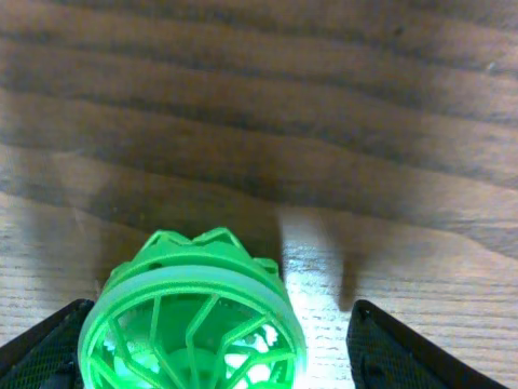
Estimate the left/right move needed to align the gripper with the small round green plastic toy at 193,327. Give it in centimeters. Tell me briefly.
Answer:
Maybe 0.4 centimetres to the left.
